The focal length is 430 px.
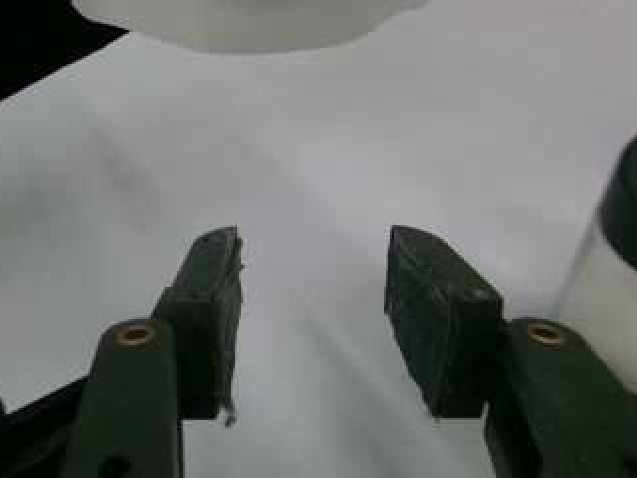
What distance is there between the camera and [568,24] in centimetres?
26.4

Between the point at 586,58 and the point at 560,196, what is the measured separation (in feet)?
0.337

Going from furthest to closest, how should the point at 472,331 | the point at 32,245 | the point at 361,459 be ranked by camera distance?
the point at 32,245 > the point at 361,459 > the point at 472,331

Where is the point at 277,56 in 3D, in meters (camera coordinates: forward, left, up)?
(0.309, 0.030, 0.131)

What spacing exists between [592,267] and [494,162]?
0.211 ft

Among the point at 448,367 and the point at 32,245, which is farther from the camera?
the point at 32,245

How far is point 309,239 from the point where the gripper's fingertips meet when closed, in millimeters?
84

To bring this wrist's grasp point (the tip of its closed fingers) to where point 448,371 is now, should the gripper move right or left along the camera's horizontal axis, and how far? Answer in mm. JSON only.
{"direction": "right", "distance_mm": 23}

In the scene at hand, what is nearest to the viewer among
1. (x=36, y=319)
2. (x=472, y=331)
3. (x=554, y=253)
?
(x=472, y=331)

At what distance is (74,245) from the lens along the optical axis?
223mm

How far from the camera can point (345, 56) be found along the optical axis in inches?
11.44

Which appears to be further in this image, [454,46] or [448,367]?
[454,46]

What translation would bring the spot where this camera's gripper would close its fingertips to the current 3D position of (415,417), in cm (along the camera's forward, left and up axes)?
(3.0, -3.2, -5.1)

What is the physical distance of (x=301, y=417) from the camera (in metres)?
0.148

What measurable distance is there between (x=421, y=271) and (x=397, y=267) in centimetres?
1.4

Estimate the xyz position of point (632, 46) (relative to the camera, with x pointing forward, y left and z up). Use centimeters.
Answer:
(24.0, -16.2, 10.0)

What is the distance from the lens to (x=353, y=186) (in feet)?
0.700

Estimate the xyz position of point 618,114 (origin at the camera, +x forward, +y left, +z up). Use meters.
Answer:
(0.211, -0.137, 0.057)

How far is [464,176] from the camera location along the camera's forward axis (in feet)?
0.670

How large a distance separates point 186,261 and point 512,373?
2.36 inches

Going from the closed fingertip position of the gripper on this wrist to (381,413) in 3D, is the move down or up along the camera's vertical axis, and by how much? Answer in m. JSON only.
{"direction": "down", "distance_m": 0.051}

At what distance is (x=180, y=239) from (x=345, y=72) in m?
0.152

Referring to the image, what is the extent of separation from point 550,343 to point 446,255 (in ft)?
0.081

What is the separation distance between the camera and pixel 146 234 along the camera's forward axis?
0.219 meters

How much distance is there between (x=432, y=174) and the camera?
0.209 meters

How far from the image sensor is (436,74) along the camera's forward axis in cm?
25.8

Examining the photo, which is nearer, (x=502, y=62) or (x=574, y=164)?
(x=574, y=164)
